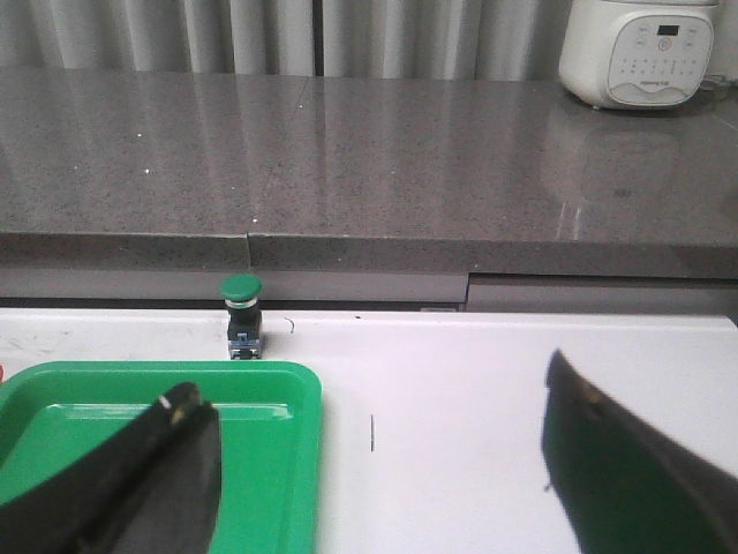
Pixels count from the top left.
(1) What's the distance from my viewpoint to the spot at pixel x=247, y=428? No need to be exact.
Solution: 47 cm.
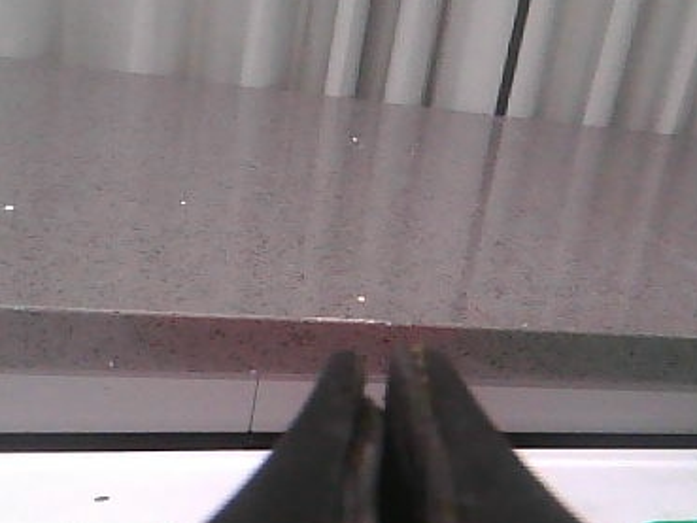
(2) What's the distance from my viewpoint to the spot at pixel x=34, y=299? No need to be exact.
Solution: 55 cm.
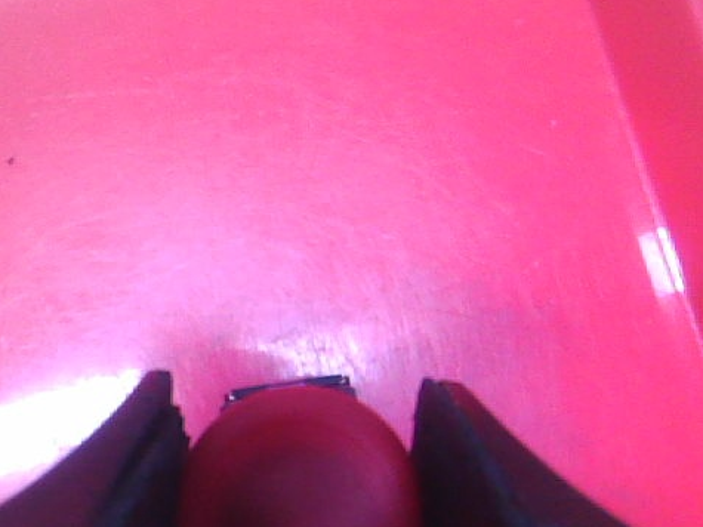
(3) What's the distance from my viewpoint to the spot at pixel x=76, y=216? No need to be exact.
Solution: 19 cm.
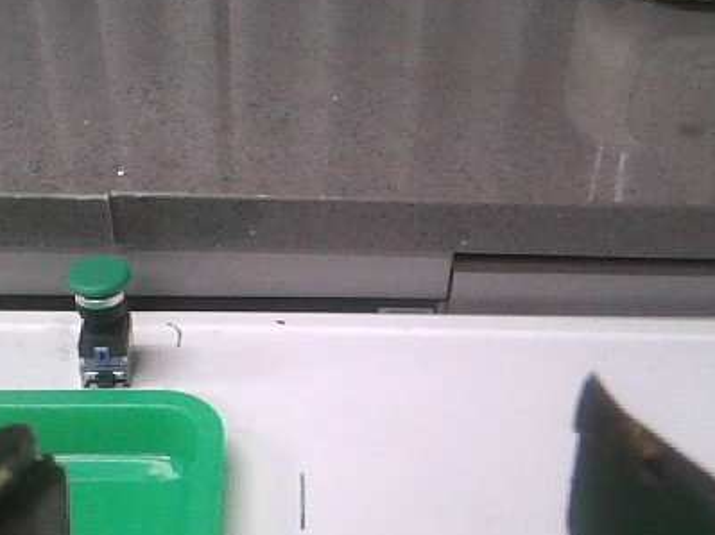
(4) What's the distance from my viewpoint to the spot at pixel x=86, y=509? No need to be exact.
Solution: 46 cm.
